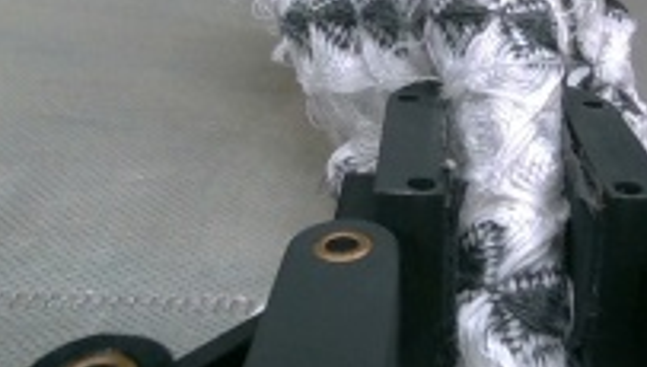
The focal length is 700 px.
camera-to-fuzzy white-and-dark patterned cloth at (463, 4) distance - 11.1 centimeters
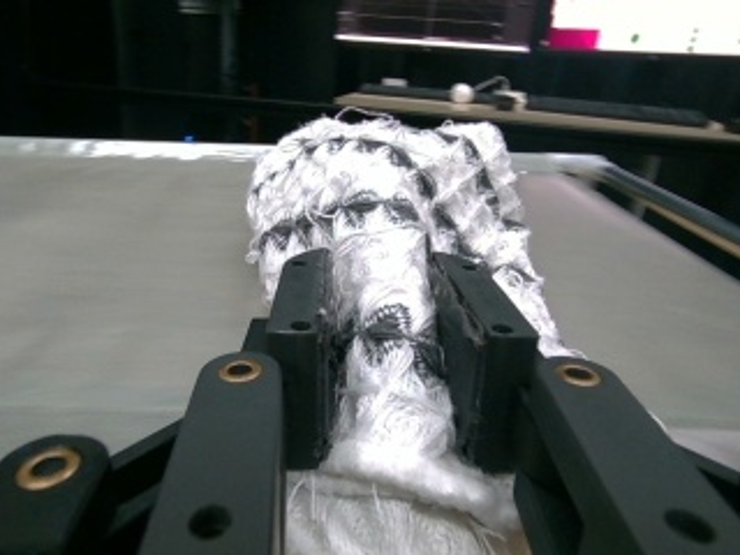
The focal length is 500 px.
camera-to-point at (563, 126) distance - 116.3 centimeters
